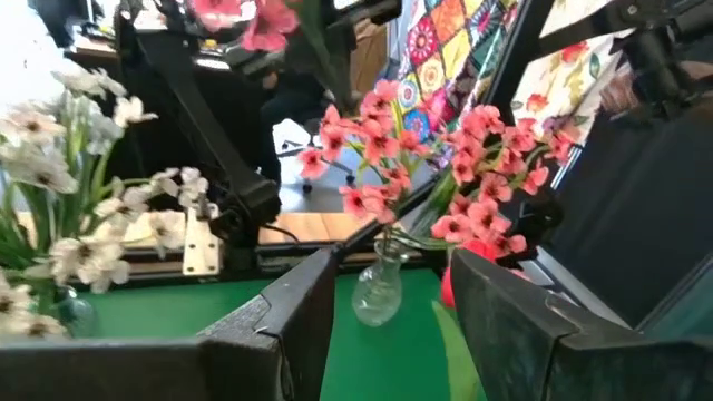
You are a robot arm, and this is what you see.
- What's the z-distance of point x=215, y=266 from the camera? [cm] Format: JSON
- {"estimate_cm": 56.2}
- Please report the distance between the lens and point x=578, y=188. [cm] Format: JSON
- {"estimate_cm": 210.4}
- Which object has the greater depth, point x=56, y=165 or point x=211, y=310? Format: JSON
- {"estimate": "point x=211, y=310"}
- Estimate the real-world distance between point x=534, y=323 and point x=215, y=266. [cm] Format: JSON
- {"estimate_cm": 56.6}
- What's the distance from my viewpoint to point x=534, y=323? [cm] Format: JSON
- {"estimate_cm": 6.4}
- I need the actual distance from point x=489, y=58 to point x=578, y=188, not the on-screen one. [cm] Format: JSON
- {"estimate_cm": 107.5}
